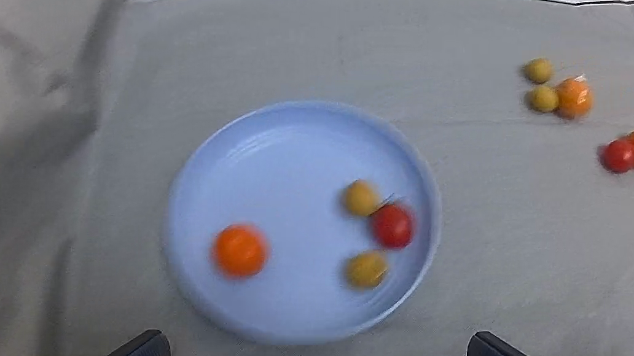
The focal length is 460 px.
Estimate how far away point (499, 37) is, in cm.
44.2
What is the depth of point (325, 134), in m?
0.370
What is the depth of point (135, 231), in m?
0.346
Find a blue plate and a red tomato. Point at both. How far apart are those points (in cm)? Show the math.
Blue plate: pixel (212, 159), depth ~ 35.4 cm
Red tomato: pixel (392, 226), depth ~ 32.0 cm
Offset across the image ~ 14.7 cm
Depth offset = 35.4 - 32.0 = 3.4 cm
Straight-line distance = sqrt(offset across the image**2 + depth offset**2) = sqrt(14.7**2 + 3.4**2) = 15.1 cm
